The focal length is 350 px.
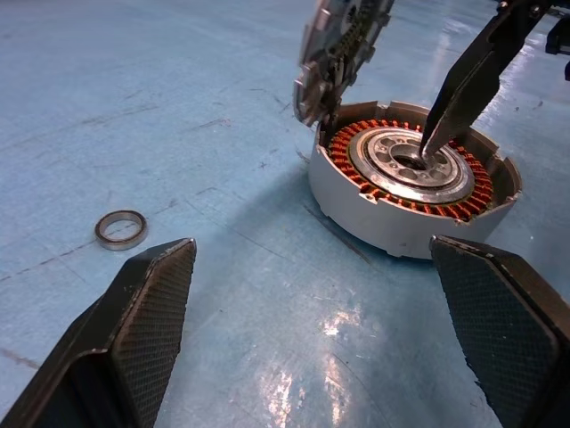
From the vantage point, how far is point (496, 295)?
73 mm

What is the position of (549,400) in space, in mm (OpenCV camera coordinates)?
(46, 32, 60)

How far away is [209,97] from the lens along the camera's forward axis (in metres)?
0.24

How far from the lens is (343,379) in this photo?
11.3 centimetres

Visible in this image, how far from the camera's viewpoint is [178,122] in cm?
21.6

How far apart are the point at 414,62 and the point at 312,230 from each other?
282mm

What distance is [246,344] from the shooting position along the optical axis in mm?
118

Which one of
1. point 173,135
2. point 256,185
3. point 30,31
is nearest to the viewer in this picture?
point 256,185

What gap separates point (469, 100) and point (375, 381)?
0.12 meters

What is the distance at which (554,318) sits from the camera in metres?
0.06

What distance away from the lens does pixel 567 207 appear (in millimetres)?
201

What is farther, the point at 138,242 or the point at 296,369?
the point at 138,242

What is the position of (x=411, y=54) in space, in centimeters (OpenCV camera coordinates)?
(13.6, -17.6, 37.3)

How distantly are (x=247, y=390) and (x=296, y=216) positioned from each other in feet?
0.27

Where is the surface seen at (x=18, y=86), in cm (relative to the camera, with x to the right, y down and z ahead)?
(-17.2, -8.5, 22.4)

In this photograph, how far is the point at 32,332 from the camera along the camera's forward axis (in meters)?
0.11

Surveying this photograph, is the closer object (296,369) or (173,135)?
(296,369)

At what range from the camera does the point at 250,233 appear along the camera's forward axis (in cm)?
15.6

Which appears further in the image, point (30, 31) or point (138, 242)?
point (30, 31)

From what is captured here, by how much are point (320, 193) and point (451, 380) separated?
88 mm

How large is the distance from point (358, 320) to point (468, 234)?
5.3 cm

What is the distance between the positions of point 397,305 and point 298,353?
0.149ft

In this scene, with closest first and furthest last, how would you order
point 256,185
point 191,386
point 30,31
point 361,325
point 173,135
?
point 191,386 → point 361,325 → point 256,185 → point 173,135 → point 30,31
